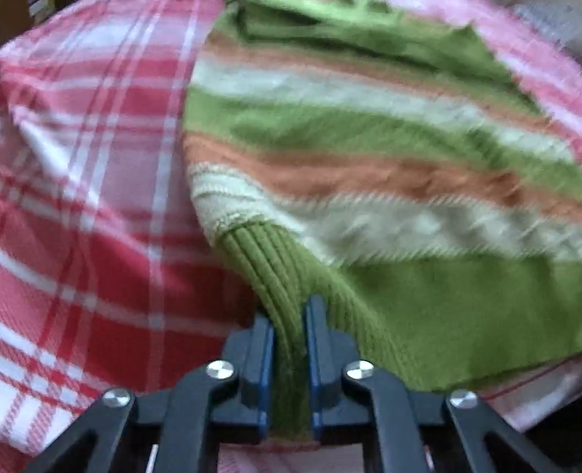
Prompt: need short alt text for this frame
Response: Black gripper at a striped knit on plaid cloth

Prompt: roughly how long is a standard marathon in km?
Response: A marathon is about 42.2 km long.

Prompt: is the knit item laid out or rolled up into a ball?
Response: It's laid out mostly flat.

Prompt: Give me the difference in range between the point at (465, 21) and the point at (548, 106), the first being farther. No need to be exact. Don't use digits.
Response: Nineteen centimetres

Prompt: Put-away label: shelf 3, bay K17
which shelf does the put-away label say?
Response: It says shelf 3.

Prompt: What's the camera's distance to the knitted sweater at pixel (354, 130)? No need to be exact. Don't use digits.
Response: Twenty-one centimetres

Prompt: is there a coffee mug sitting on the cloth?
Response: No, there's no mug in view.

